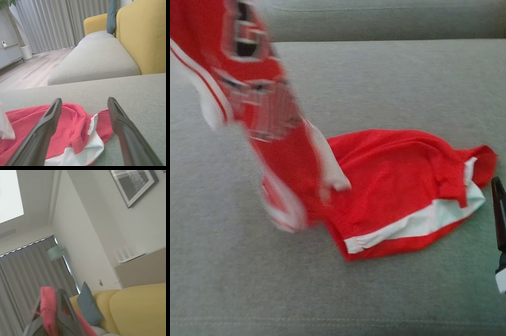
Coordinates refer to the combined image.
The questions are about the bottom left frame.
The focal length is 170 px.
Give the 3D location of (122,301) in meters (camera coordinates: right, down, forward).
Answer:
(0.314, 0.388, 1.401)

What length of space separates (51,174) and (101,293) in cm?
178.4

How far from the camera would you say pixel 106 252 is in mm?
2035

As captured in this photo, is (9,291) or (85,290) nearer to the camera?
(85,290)

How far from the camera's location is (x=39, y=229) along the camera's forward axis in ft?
13.083

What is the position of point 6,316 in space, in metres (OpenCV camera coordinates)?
(-1.580, 1.310, 3.298)

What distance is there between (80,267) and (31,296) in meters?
1.307

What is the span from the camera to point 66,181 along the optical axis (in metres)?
2.349

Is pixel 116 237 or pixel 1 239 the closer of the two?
pixel 116 237

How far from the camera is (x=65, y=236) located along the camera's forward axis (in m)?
3.263

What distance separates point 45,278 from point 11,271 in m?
0.769

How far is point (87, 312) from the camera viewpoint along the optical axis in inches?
76.99

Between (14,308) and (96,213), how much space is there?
101.69 inches

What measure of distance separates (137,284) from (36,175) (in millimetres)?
1887

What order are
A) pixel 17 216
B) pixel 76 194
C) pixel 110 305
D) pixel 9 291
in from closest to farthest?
1. pixel 110 305
2. pixel 76 194
3. pixel 17 216
4. pixel 9 291

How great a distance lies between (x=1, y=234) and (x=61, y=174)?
6.039 feet

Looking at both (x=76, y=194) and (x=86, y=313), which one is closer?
(x=86, y=313)

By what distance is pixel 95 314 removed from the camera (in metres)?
1.856

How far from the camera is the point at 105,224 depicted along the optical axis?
2.127 m

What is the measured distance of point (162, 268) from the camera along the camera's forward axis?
133.9 cm

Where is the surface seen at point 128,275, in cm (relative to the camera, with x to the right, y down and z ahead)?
(43.8, 22.1, 177.4)

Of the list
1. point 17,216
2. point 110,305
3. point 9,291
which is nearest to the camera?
point 110,305

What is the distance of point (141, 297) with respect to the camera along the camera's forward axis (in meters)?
1.185
